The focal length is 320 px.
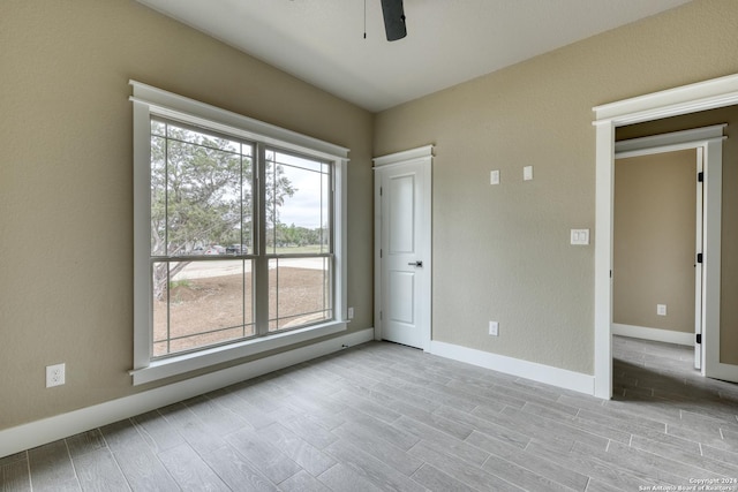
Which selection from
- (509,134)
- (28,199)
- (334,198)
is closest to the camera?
(28,199)

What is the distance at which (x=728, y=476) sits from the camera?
1607 millimetres

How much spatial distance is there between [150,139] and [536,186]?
305 cm

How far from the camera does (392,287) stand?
12.8 ft

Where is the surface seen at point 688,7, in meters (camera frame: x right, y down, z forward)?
(2.16, -1.61, 2.18)

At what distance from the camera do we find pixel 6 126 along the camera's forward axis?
1767mm

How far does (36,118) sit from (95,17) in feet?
2.46

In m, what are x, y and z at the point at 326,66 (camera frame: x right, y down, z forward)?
(-0.39, -1.66, 2.99)

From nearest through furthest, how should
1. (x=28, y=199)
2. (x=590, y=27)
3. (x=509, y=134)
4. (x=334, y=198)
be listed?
(x=28, y=199) < (x=590, y=27) < (x=509, y=134) < (x=334, y=198)

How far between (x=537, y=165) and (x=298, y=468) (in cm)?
285

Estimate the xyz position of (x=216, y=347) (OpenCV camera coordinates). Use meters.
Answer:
(-1.26, 0.83, 2.67)

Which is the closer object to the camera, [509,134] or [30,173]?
[30,173]

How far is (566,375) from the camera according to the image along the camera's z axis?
265 centimetres

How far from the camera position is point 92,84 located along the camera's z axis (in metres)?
2.04

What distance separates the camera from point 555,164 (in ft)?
8.95

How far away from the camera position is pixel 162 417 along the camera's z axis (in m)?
2.17

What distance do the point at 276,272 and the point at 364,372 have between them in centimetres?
125

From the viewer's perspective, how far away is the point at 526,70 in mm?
2871

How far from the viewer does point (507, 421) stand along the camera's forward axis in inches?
84.5

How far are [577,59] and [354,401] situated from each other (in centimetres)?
322

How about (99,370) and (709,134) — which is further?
(709,134)

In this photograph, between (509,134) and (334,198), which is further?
(334,198)

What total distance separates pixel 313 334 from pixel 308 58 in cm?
260
